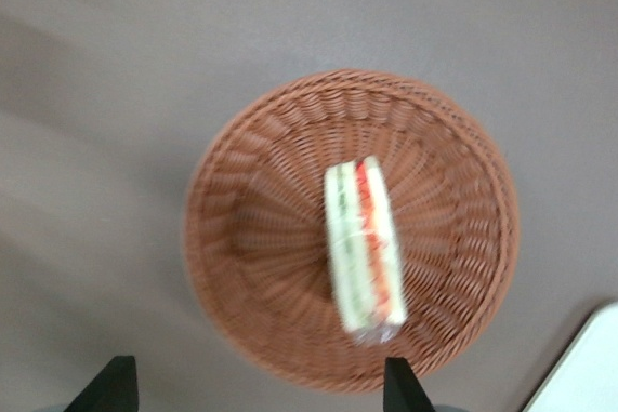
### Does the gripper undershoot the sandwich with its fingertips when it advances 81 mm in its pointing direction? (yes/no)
Yes.

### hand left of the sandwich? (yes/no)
Yes.

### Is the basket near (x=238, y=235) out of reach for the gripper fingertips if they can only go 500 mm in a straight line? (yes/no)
No.

